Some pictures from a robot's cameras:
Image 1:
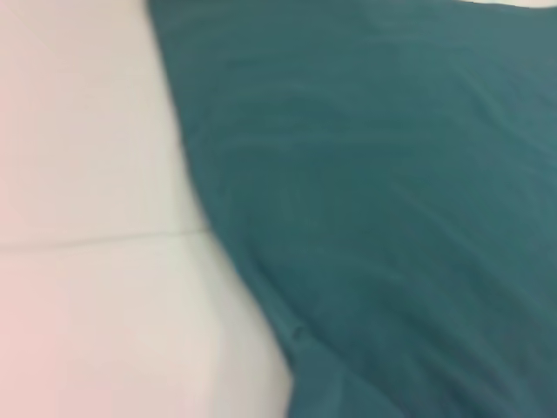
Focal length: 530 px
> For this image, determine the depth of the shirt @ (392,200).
403 millimeters
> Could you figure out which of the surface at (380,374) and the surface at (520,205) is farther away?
the surface at (520,205)
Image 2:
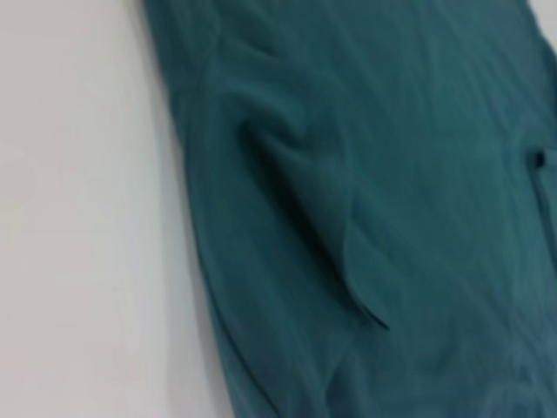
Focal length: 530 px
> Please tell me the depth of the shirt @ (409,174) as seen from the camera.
387 millimeters
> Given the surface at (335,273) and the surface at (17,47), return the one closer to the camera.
the surface at (17,47)
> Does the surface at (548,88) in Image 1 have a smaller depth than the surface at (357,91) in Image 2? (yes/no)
no
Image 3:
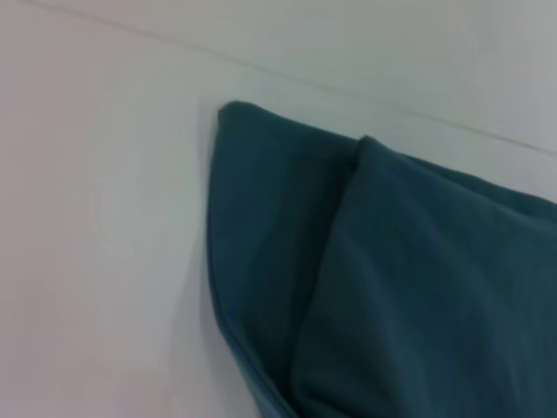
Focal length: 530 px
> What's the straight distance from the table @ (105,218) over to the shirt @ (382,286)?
141 millimeters
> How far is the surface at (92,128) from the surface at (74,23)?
64 millimeters
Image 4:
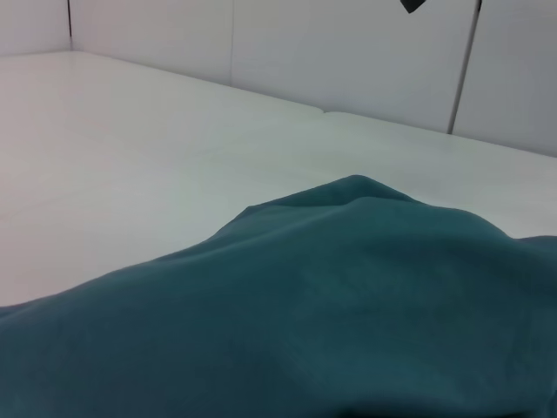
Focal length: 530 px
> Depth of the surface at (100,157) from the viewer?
530 millimeters
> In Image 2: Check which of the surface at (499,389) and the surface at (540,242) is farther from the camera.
the surface at (540,242)
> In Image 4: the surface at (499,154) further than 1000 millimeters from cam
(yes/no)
no
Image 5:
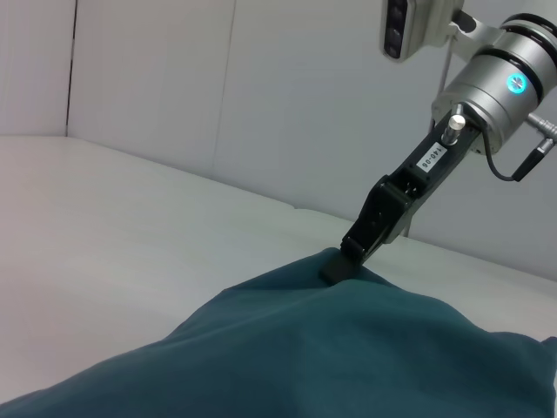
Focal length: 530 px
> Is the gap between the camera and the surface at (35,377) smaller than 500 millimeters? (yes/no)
yes
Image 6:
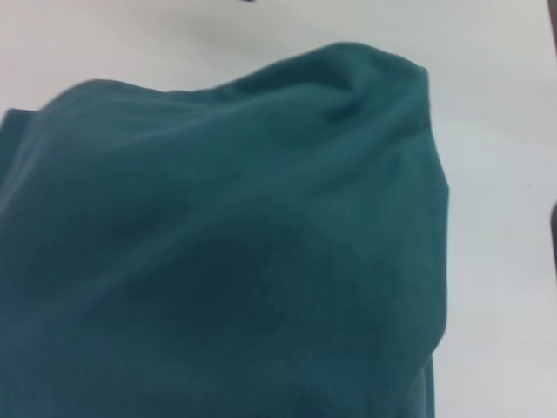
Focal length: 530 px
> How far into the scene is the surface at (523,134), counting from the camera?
388 millimeters
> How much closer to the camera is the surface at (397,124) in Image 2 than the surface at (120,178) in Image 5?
452 millimeters
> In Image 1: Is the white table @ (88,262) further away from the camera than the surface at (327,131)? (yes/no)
no
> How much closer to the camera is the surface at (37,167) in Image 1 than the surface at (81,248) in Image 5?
146 millimeters
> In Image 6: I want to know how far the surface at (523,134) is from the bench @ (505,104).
33 millimeters
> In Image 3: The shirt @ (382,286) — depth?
275 millimeters
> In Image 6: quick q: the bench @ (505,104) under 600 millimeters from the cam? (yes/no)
yes
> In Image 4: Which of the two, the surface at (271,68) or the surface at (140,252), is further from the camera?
the surface at (271,68)
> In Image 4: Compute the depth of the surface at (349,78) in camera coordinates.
776 millimeters
